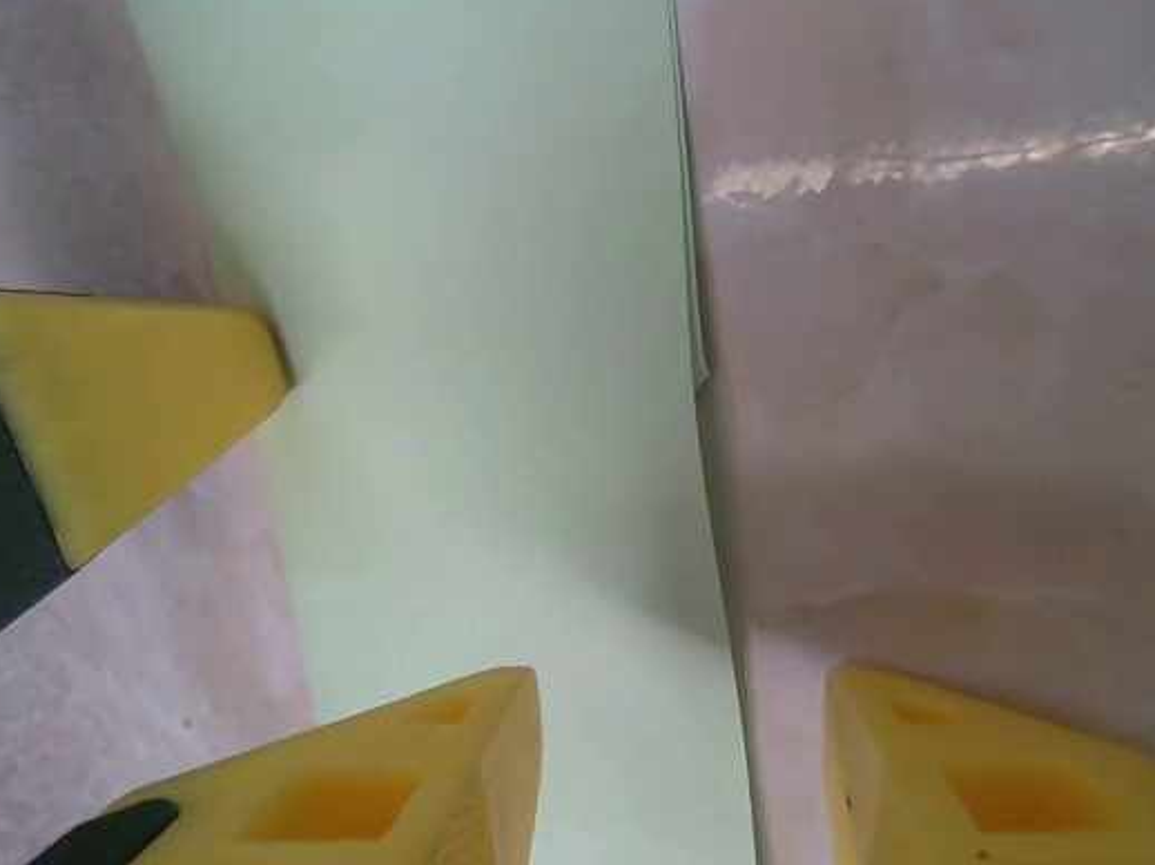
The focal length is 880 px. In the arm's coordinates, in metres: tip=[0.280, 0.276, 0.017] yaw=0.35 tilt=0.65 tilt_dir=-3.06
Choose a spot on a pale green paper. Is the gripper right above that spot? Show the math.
Pale green paper: pixel (406, 39)
Spot straight below the gripper: (727, 670)
Offset right in the picture ≈ -0.044 m
Offset up in the picture ≈ 0.069 m
Picture right, in the arm's axes = (cos(yaw), sin(yaw)) = (cos(0.35), sin(0.35)) = (0.939, 0.343)
Picture up, in the arm's axes = (-sin(yaw), cos(yaw)) = (-0.343, 0.939)
Move = offset right · picture right + offset up · picture up = -0.044 · (0.939, 0.343) + 0.069 · (-0.343, 0.939) = (-0.065, 0.050) m
New position = tip + move = (0.280, 0.276) + (-0.065, 0.050) = (0.215, 0.326) m
Length of the move = √((-0.065)² + 0.050²) = 0.082 m
Lined up (within 0.02 m)? 0.082 ≥ 0.02, so no
